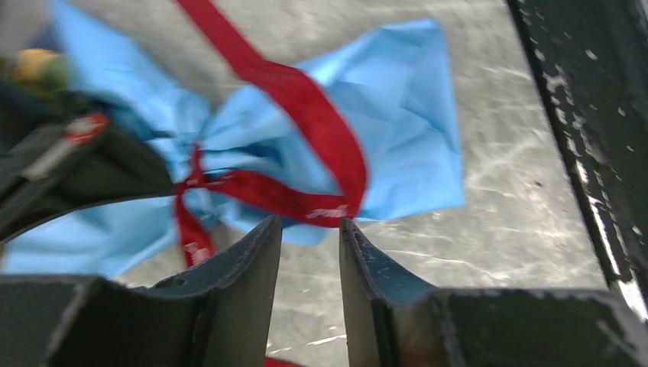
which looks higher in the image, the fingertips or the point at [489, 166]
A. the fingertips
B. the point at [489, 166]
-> B. the point at [489, 166]
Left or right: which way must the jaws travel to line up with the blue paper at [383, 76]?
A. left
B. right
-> B. right
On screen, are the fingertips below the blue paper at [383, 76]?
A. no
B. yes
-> B. yes
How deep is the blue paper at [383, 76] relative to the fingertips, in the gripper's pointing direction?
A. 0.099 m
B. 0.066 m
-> A. 0.099 m
